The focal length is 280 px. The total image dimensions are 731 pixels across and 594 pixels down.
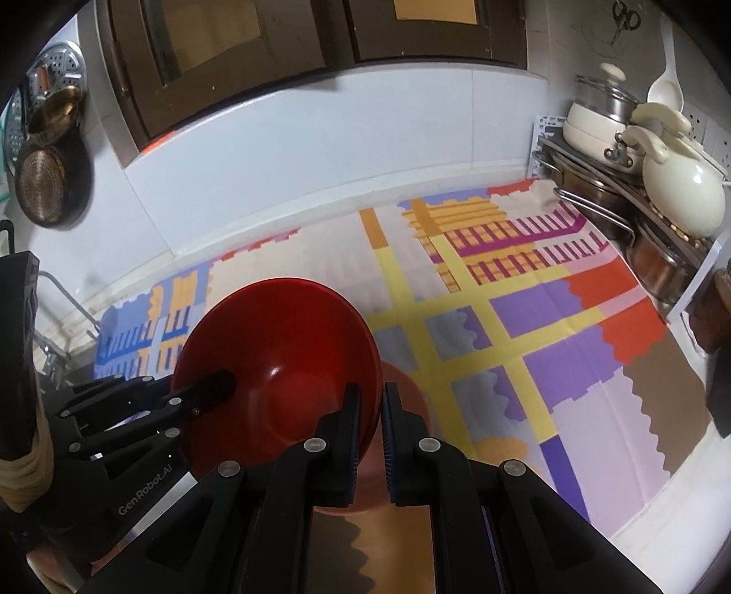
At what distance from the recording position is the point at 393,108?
334 millimetres

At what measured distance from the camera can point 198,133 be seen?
0.282 meters

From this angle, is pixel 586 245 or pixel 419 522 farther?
pixel 586 245

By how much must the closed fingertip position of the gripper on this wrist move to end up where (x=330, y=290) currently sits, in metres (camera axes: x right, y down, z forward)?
(-0.020, -0.048, 0.005)

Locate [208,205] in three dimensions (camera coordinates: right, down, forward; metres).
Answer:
(-0.262, -0.177, 0.376)

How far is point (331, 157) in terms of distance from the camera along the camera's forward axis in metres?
0.380

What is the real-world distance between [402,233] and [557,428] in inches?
13.08

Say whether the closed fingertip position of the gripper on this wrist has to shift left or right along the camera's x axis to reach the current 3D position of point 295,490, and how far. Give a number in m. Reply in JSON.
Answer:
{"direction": "left", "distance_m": 0.019}

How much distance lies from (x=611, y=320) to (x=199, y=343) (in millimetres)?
428

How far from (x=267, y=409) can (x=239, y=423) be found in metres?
0.020

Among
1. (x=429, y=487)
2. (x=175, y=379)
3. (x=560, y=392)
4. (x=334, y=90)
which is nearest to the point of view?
(x=429, y=487)

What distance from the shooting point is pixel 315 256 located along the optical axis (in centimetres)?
40.2

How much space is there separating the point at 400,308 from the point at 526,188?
0.372 m

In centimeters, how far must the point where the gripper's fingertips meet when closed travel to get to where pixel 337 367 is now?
3.4

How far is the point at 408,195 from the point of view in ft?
1.448

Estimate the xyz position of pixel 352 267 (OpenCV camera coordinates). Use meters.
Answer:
(-0.023, -0.064, 0.379)

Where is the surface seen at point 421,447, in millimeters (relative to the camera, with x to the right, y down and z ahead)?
(15, 38, 74)

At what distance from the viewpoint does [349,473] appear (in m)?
0.070

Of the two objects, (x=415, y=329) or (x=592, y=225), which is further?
(x=592, y=225)

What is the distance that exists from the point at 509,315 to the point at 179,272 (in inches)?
21.06

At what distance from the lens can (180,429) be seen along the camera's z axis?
0.302 ft

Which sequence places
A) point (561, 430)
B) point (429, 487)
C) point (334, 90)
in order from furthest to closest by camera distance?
point (334, 90) → point (561, 430) → point (429, 487)

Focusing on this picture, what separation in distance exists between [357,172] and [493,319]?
0.995 ft

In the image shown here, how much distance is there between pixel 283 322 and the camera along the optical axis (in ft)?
0.503

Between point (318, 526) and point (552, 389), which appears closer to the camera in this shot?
point (318, 526)

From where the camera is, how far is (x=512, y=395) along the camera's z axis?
9.54 inches

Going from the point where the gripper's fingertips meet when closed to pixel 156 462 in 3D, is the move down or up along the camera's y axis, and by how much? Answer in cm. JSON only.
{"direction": "down", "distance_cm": 1.9}
